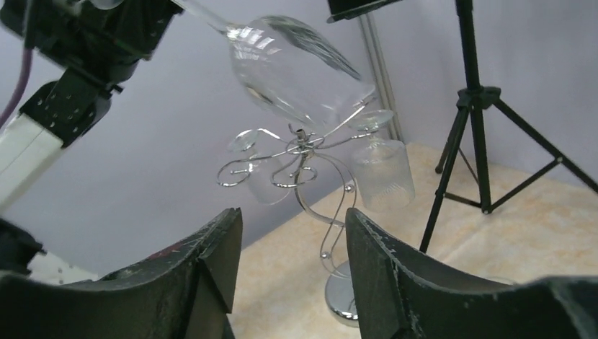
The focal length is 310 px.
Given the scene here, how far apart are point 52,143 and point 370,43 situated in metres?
0.785

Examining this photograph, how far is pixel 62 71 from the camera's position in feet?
1.984

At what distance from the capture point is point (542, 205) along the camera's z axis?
1.947 ft

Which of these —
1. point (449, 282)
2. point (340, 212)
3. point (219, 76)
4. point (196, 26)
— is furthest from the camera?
point (340, 212)

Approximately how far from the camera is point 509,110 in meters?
0.486

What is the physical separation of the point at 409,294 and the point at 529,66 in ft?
2.263

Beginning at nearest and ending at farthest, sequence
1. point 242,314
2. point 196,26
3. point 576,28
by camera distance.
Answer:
point 576,28, point 242,314, point 196,26

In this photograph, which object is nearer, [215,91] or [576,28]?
[576,28]

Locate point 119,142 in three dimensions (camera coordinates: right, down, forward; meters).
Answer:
(-0.397, -0.060, 0.686)

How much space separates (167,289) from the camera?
64mm

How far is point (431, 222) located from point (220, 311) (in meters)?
0.502

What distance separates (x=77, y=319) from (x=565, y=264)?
643mm

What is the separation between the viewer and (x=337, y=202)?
85.5 centimetres

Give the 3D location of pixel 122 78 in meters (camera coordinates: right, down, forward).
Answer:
(-0.213, -0.109, 0.373)

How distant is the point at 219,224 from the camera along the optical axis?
0.384 ft

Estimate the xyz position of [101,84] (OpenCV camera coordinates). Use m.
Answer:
(-0.228, -0.099, 0.358)

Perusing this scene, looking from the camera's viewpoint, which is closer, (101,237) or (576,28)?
(576,28)

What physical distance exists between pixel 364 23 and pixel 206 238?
2.918ft

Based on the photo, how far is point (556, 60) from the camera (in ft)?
1.757

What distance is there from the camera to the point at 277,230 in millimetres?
847

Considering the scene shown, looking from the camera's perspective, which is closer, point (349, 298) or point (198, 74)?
point (349, 298)

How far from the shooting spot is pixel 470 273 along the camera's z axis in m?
0.530

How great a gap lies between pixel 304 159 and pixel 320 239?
357mm
